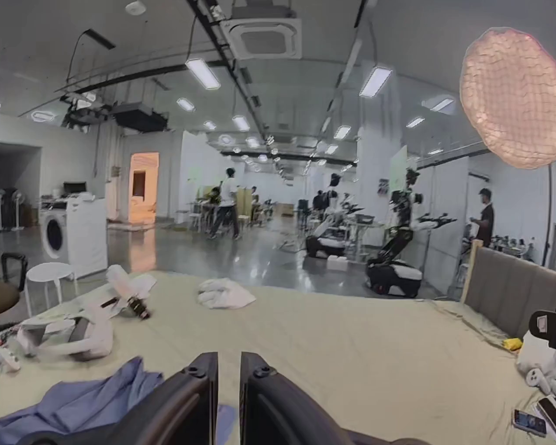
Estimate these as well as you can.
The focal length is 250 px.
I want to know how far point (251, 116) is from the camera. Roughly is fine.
25 feet
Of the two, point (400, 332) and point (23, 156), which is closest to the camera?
point (400, 332)
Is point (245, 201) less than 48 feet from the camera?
yes
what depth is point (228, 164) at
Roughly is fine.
25 feet
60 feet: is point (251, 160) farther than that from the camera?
no
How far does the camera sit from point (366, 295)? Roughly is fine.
9 feet
